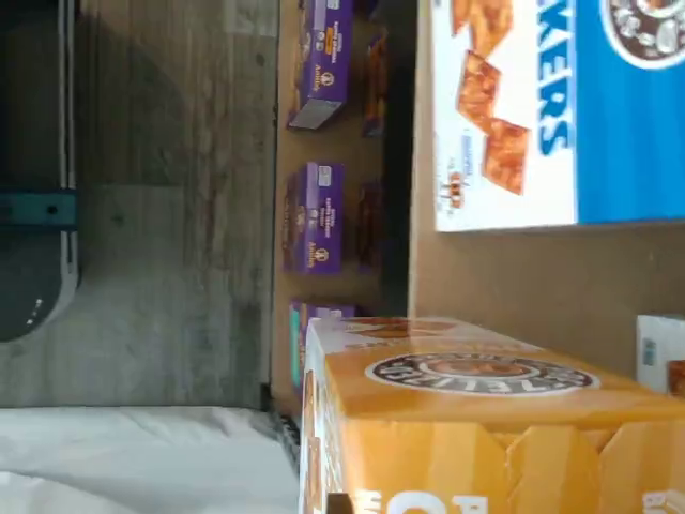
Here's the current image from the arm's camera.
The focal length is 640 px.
Do you think the spot at pixel <527, 38> or the spot at pixel <17, 414> is closer to the camera? Return JSON.
Answer:
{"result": "spot at pixel <527, 38>"}
What is the direct line distance between the spot at pixel <113, 117> and the spot at pixel <25, 197>, in mm? Return JSON.
Answer:
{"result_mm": 390}
If you stretched a string from the spot at pixel <527, 38> straight to the spot at pixel <17, 414>, how long would it be, in mm? Return JSON.
Answer:
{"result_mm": 931}
In terms of distance from the camera, does the spot at pixel <25, 197> exceed the spot at pixel <236, 50>? Return JSON.
Answer:
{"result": false}
